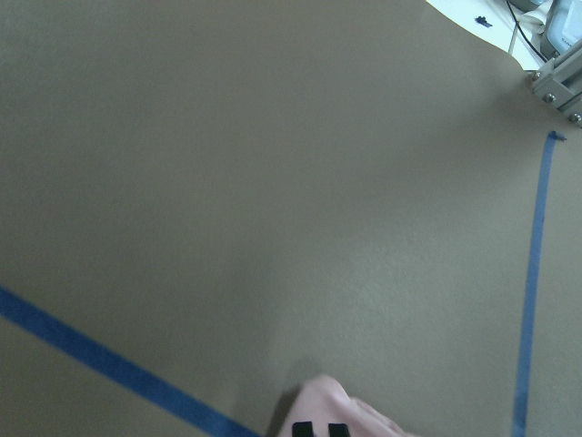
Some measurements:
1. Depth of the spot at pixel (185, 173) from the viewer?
0.24 m.
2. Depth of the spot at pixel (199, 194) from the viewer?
0.24 m.
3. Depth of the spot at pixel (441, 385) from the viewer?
0.25 m.
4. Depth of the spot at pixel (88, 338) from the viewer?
0.19 m.
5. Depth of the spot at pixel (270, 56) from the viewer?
0.30 m.
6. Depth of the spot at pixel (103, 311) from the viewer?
0.20 m.
